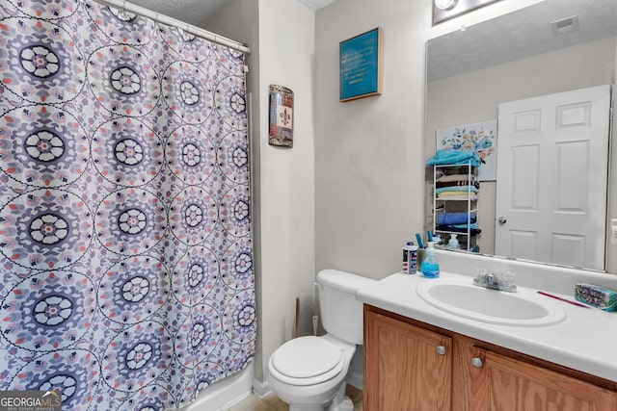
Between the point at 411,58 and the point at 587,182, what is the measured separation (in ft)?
3.24

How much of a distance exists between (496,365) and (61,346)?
5.11 ft

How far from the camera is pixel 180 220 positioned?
147cm

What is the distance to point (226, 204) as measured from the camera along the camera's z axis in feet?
5.46

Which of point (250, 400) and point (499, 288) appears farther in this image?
point (250, 400)

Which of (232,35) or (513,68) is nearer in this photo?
(513,68)

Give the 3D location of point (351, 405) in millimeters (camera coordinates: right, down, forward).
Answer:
(247, 1155, 1704)

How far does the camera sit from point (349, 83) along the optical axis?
5.94 feet

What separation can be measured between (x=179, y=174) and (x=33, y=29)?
724mm

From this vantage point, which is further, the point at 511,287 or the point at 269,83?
the point at 269,83

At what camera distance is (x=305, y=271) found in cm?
207

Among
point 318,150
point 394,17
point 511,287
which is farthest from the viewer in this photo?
point 318,150

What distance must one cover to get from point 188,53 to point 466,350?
1764mm

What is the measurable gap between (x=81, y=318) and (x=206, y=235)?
2.01ft

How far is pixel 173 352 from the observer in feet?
4.76

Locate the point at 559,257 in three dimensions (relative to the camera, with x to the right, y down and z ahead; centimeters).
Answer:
(104, 21, 122)

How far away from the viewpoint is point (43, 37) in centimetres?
109

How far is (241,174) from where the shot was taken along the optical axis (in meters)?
1.73

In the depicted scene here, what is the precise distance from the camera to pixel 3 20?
103 cm

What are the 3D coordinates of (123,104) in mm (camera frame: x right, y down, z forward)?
(-812, -445, 1302)

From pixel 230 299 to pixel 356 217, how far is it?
0.90 metres

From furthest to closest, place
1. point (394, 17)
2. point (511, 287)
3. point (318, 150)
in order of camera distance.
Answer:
point (318, 150) > point (394, 17) > point (511, 287)

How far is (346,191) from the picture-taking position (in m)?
1.91
